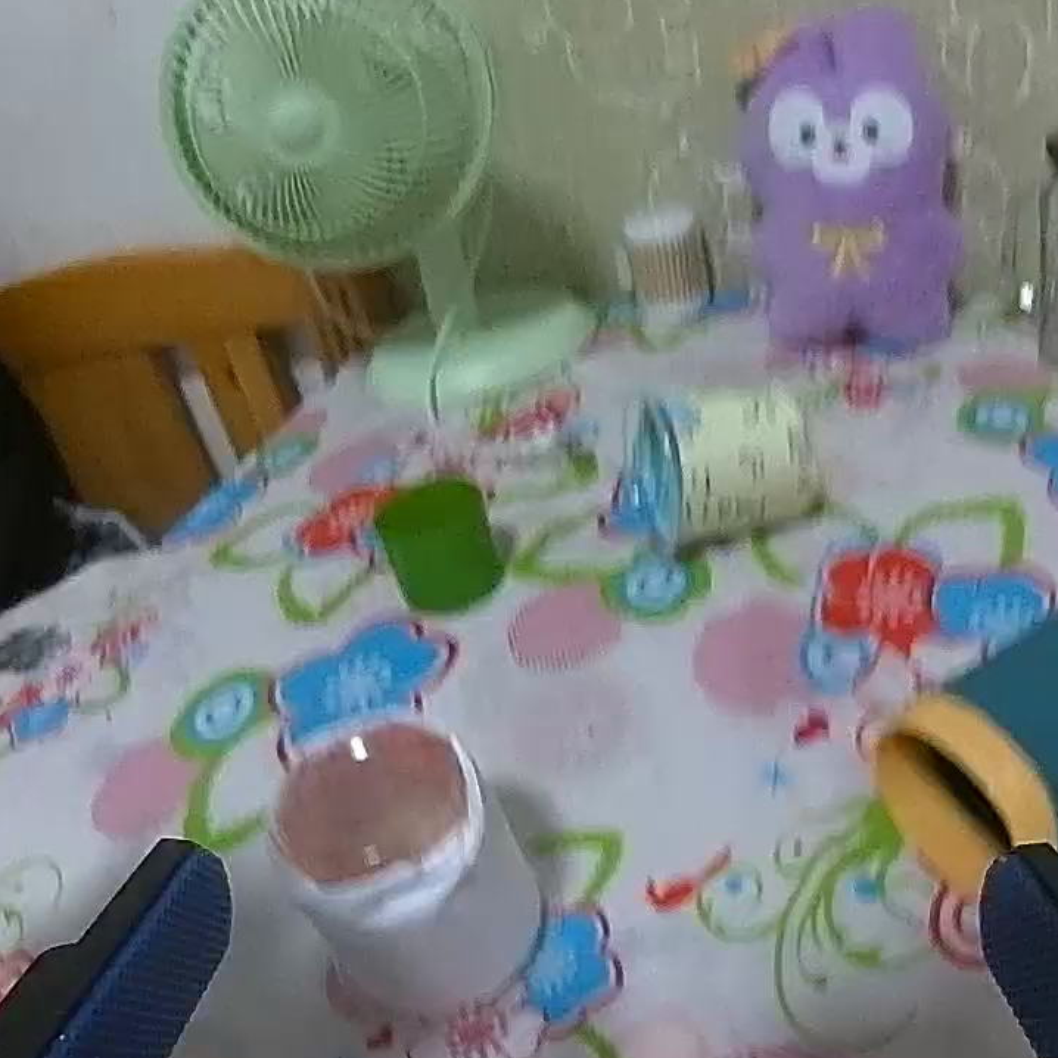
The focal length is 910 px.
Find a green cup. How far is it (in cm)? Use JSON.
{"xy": [433, 531], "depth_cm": 42.7}
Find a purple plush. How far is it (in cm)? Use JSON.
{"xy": [843, 124], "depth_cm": 49.3}
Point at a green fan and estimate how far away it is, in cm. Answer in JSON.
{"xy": [327, 84], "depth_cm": 43.7}
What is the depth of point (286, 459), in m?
0.584
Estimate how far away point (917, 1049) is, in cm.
21.5
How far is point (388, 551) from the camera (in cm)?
40.0
